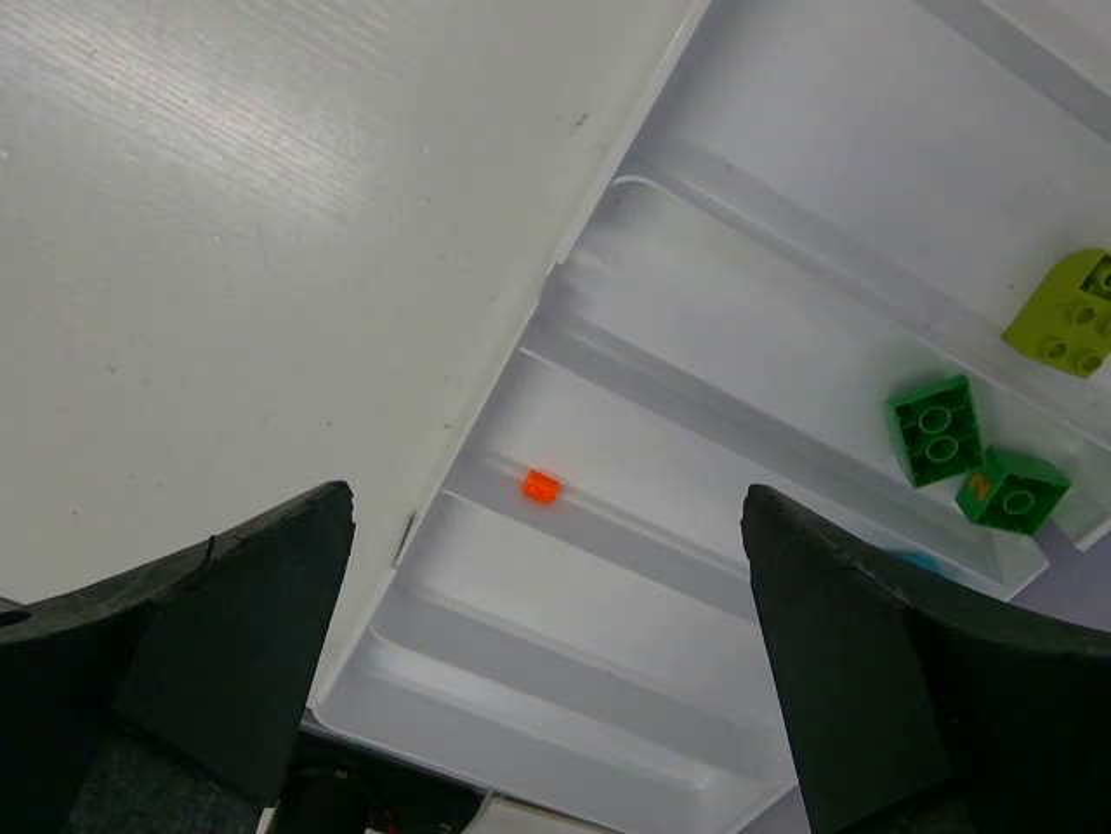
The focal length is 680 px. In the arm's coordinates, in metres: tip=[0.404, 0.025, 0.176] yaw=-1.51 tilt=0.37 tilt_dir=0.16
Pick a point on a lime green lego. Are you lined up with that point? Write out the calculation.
Lime green lego: at (1063, 329)
Where the gripper would land: (574, 274)
Offset right in the picture ≈ 0.197 m
Offset up in the picture ≈ -0.014 m
Picture right, in the arm's axes = (cos(yaw), sin(yaw)) = (cos(-1.51), sin(-1.51)) = (0.061, -0.998)
Picture up, in the arm's axes = (-sin(yaw), cos(yaw)) = (0.998, 0.061)
Move = offset right · picture right + offset up · picture up = 0.197 · (0.061, -0.998) + (-0.014) · (0.998, 0.061) = (-0.002, -0.197) m
Target = tip + move = (0.404, 0.025) + (-0.002, -0.197) = (0.402, -0.172) m
Distance to move = √((-0.002)² + (-0.197)²) = 0.197 m
Lined up (within 0.02 m)? 0.197 ≥ 0.02, so no
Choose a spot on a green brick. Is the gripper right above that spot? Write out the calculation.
Green brick: at (1016, 490)
Where the gripper would land: (574, 274)
Offset right in the picture ≈ 0.200 m
Offset up in the picture ≈ -0.091 m
Picture right, in the arm's axes = (cos(yaw), sin(yaw)) = (cos(-1.51), sin(-1.51)) = (0.061, -0.998)
Picture up, in the arm's axes = (-sin(yaw), cos(yaw)) = (0.998, 0.061)
Move = offset right · picture right + offset up · picture up = 0.200 · (0.061, -0.998) + (-0.091) · (0.998, 0.061) = (-0.079, -0.205) m
Target = tip + move = (0.404, 0.025) + (-0.079, -0.205) = (0.325, -0.180) m
Distance to move = √((-0.079)² + (-0.205)²) = 0.220 m
Lined up (within 0.02 m)? 0.220 ≥ 0.02, so no
